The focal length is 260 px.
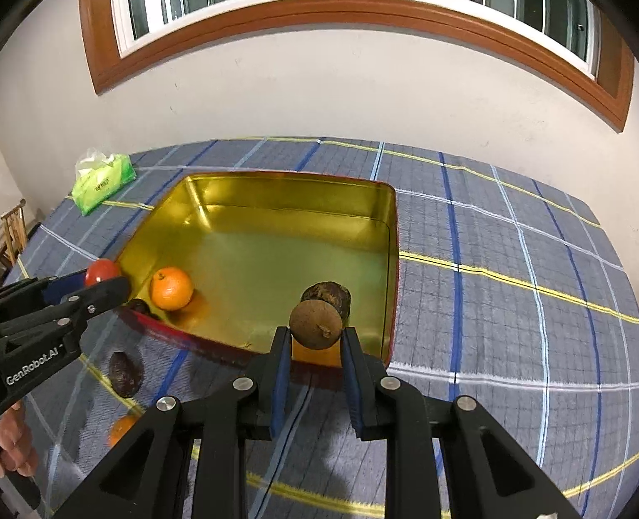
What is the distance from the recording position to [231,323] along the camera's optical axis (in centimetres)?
19.6

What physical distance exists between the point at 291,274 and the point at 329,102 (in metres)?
0.43

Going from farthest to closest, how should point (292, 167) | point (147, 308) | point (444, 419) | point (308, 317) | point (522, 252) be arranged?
point (292, 167)
point (522, 252)
point (147, 308)
point (308, 317)
point (444, 419)

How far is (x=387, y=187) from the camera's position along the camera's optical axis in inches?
9.01

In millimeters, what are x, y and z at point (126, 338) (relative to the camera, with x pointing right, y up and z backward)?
(-183, -73, -183)

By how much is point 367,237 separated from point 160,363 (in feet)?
0.74

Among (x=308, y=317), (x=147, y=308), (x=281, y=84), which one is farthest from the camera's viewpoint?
(x=281, y=84)

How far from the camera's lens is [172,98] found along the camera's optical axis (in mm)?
510

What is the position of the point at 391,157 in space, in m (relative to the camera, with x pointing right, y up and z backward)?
(0.115, 0.163, -0.372)

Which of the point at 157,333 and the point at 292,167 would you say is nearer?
the point at 157,333

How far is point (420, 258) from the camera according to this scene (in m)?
0.24

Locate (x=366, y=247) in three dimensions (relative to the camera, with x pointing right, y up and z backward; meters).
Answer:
(0.046, 0.011, -0.244)

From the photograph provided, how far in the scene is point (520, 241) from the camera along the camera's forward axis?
251mm

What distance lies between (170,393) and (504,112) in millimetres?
700

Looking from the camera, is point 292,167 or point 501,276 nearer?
point 501,276

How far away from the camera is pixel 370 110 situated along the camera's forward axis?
1.547 ft

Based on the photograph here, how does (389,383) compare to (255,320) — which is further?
(255,320)

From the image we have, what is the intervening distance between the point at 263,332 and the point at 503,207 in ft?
1.16

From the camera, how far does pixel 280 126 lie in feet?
1.77

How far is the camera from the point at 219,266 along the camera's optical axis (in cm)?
23.5

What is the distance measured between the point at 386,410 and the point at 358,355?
0.088ft

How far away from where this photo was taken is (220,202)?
292 millimetres

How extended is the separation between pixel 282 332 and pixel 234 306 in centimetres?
11.4
